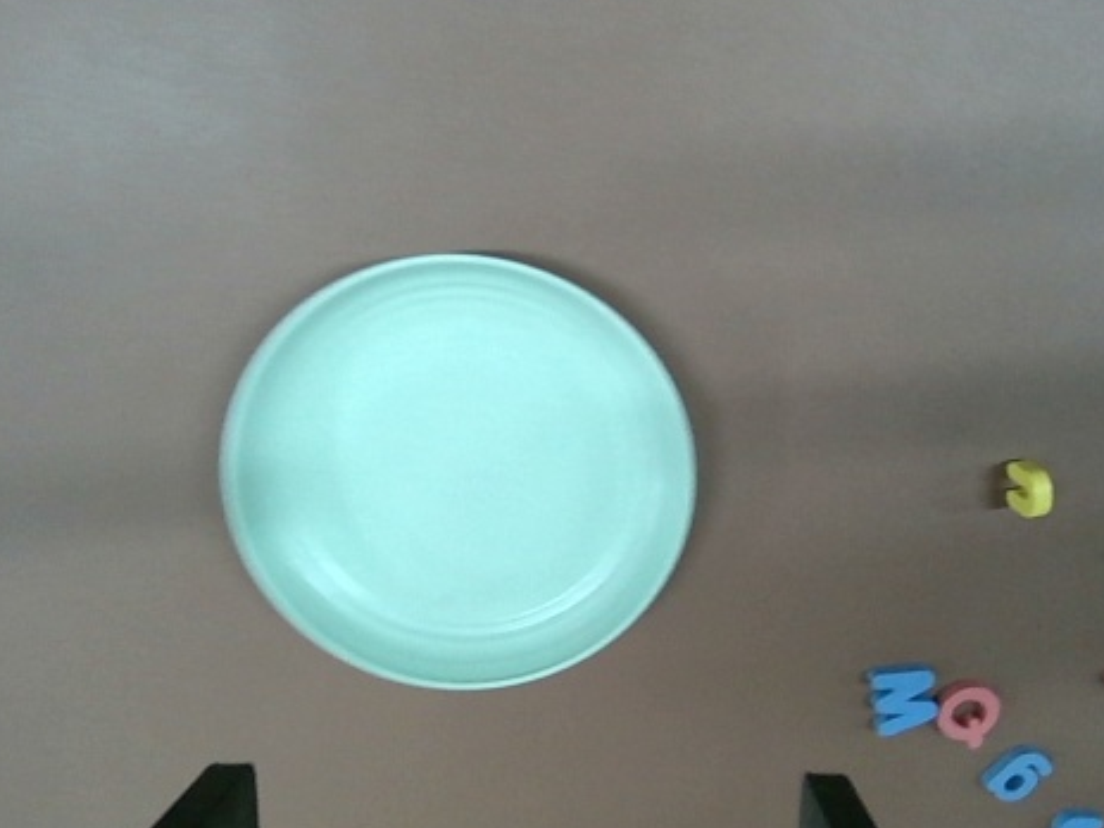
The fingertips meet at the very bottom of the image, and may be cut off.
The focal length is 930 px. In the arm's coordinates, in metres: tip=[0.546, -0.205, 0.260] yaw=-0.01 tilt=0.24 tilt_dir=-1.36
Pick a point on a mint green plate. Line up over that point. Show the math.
Mint green plate: pixel (462, 465)
Going straight down, the gripper lands at: (532, 422)
Error right in the image ≈ -0.032 m
Error up in the image ≈ -0.019 m
Image right, in the arm's axes = (cos(yaw), sin(yaw)) = (cos(-0.01), sin(-0.01)) = (1.000, -0.010)
Image up, in the arm's axes = (-sin(yaw), cos(yaw)) = (0.010, 1.000)
Move = error right * image right + error up * image up = -0.032 * (1.000, -0.010) + (-0.019) * (0.010, 1.000) = (-0.032, -0.019) m
Goal = tip + move = (0.546, -0.205) + (-0.032, -0.019) = (0.514, -0.224) m
Distance to move = sqrt((-0.032)^2 + (-0.019)^2) = 0.037 m
Already lined up (within 0.02 m)? 0.037 >= 0.02, so no
